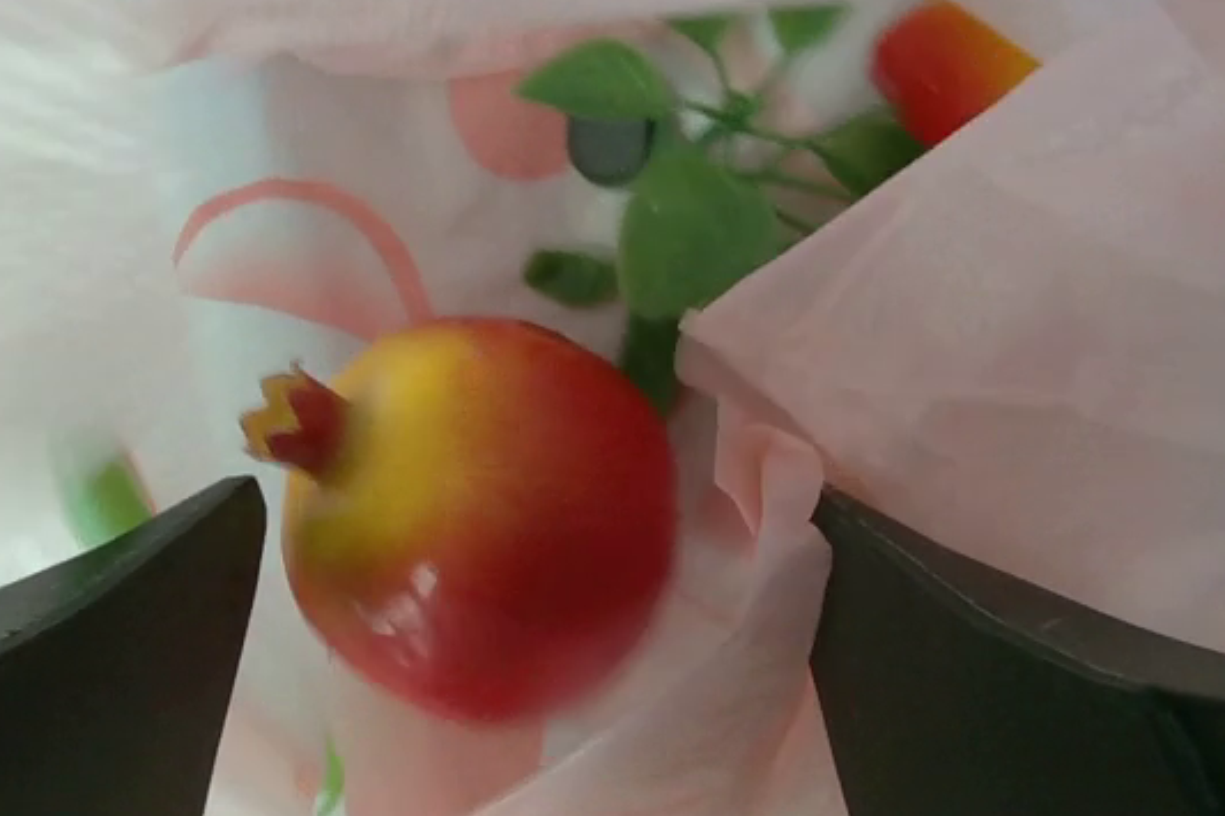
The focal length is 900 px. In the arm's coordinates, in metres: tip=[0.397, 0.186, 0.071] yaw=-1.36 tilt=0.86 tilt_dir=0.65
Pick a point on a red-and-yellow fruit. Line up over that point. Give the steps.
Red-and-yellow fruit: at (486, 513)
Where the gripper would land: (522, 496)
Offset right in the image ≈ 0.005 m, ignoring height (the point only appears left of the landing spot because of the viewpoint)
Offset up in the image ≈ 0.003 m
Image right, in the arm's axes = (cos(yaw), sin(yaw)) = (cos(-1.36), sin(-1.36)) = (0.209, -0.978)
Image up, in the arm's axes = (-sin(yaw), cos(yaw)) = (0.978, 0.209)
Move = offset right × image right + offset up × image up = 0.005 × (0.209, -0.978) + 0.003 × (0.978, 0.209) = (0.004, -0.004) m
New position = tip + move = (0.397, 0.186) + (0.004, -0.004) = (0.401, 0.182) m
Length of the move = √(0.004² + (-0.004)²) = 0.006 m
Lined up before moving (within 0.02 m)? 0.006 < 0.02, so yes
